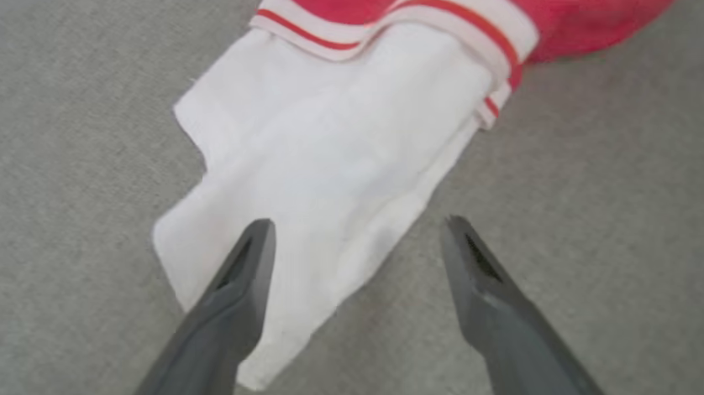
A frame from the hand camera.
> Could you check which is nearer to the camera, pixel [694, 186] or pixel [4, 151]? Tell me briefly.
Pixel [694, 186], by the look of it.
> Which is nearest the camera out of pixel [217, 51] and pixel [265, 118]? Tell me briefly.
It looks like pixel [265, 118] is nearer.
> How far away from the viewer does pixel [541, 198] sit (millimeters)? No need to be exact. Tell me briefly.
About 151mm from the camera.
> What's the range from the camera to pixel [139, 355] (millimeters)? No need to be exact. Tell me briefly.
Roughly 154mm.
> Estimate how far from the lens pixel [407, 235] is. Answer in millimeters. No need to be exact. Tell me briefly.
I'd estimate 152mm.
